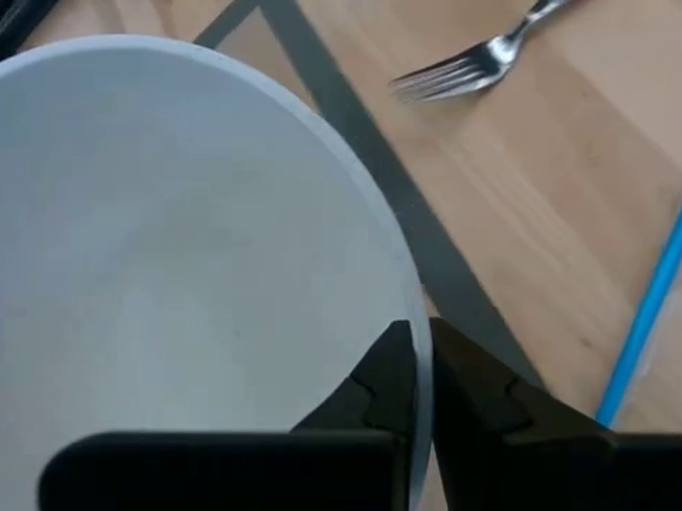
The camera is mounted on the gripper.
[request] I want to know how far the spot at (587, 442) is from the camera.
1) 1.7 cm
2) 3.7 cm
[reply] 2
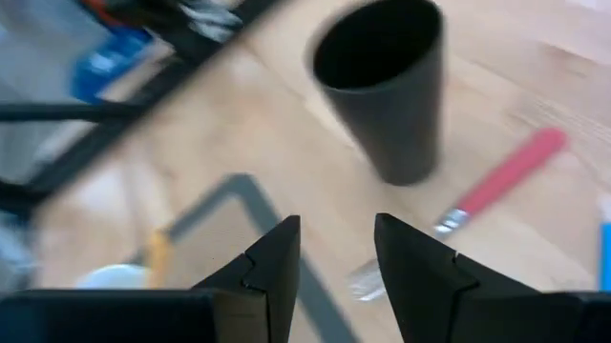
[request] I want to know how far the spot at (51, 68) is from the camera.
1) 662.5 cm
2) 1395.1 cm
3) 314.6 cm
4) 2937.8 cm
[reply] 3
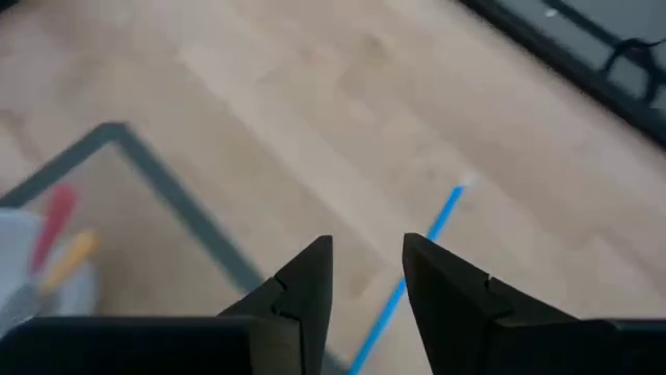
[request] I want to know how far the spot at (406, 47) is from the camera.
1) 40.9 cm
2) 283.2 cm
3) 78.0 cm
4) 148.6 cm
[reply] 1
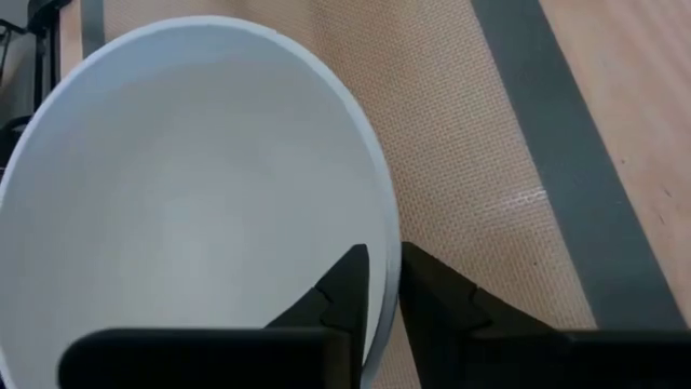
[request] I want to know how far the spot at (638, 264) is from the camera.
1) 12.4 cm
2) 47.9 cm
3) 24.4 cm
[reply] 1
